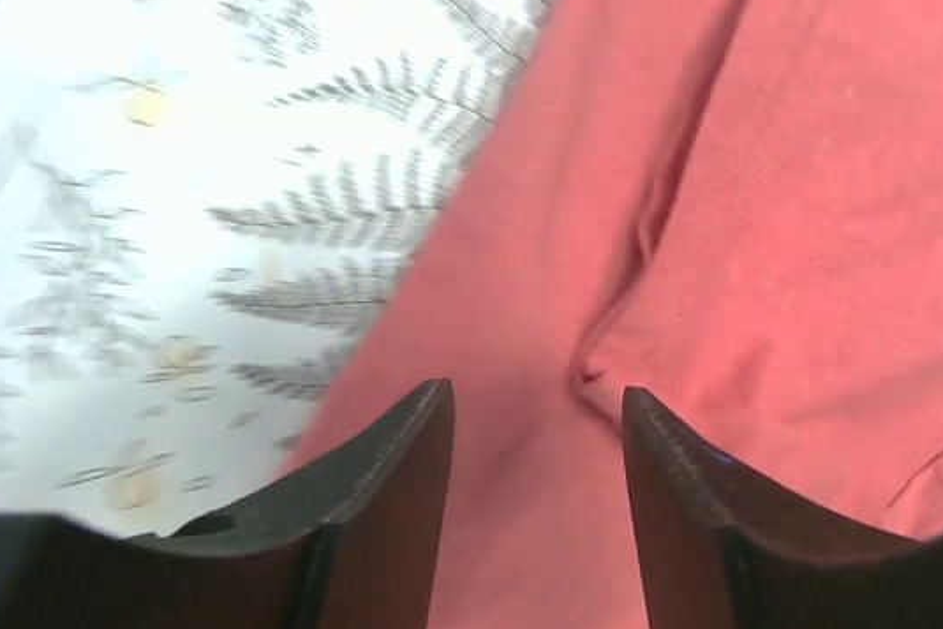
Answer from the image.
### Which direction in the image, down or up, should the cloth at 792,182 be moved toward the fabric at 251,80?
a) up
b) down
a

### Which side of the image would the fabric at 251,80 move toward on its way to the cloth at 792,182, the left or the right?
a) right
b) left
a

